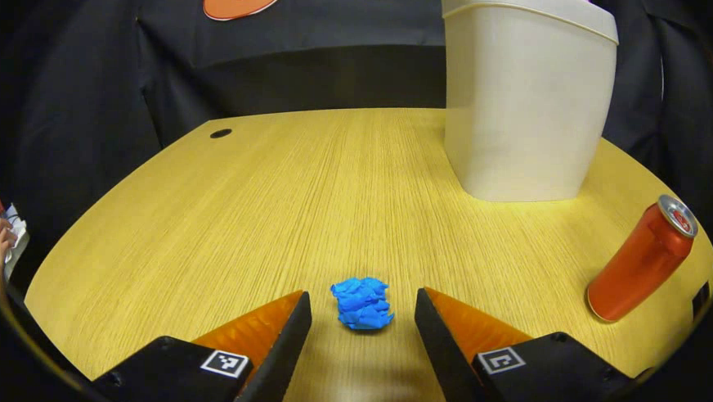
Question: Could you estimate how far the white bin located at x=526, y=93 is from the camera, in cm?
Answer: Approx. 18.4 cm.

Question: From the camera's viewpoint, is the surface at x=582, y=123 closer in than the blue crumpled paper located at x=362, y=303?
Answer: Nope.

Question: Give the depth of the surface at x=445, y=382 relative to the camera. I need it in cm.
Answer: Approx. 8.4 cm.

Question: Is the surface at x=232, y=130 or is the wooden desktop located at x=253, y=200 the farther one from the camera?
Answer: The surface at x=232, y=130.

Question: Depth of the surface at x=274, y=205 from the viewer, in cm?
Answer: Approx. 27.4 cm.

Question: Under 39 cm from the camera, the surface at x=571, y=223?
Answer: Yep.

